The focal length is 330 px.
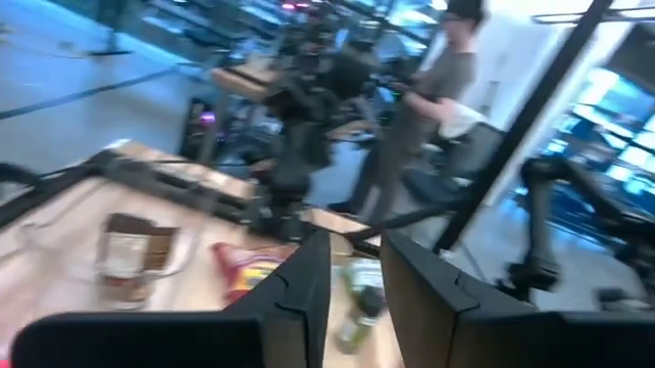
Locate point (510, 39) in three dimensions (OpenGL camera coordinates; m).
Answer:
(2.075, 1.702, -3.775)

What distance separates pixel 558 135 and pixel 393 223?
4.095m

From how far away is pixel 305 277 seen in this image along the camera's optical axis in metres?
0.072

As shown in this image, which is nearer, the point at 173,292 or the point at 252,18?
the point at 173,292

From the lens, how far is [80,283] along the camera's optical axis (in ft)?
1.437

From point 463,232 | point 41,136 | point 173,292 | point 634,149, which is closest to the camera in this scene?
point 173,292

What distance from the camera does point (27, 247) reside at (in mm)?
454

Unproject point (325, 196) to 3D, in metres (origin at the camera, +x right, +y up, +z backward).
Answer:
(-0.034, -0.085, -2.965)

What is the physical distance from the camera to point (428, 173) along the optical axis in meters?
2.851

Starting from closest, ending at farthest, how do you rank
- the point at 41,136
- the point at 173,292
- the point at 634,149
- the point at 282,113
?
the point at 282,113 → the point at 173,292 → the point at 41,136 → the point at 634,149

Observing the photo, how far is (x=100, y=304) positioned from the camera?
42.5 centimetres

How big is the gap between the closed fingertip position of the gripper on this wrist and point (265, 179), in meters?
0.374

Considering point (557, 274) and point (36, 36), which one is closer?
point (557, 274)

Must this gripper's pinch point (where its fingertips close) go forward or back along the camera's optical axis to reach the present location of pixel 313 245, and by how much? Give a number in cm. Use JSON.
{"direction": "back", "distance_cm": 1.8}

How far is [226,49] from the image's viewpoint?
4341 millimetres

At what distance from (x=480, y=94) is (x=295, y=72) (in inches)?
165.14

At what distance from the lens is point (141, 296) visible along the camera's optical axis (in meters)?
0.431

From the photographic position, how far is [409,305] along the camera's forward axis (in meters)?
0.079

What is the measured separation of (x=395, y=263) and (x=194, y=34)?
5021mm

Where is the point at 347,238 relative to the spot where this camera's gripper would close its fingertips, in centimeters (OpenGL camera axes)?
(2.8, -9.2, -61.0)

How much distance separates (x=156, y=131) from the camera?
2.975 meters

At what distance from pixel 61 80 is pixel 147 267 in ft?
12.348

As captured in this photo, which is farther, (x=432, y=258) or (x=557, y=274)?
(x=557, y=274)

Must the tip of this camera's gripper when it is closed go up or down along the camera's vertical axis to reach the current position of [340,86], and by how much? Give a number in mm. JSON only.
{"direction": "up", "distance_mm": 147}

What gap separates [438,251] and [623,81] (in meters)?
4.294

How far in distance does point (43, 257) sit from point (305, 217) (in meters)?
0.470

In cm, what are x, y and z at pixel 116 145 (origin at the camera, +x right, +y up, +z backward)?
(-49.0, 9.6, -75.5)
